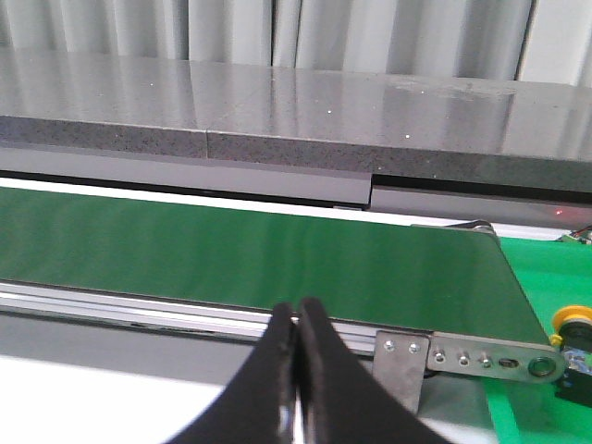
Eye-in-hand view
please estimate depth for pixel (152, 158)

Around 633 millimetres.

How far does pixel (188, 27) lie from the point of view of this shot?

It's 1225 millimetres away.

Checking: how far is the green conveyor belt at (241, 254) from my camera right now?

Looks like 372 millimetres.

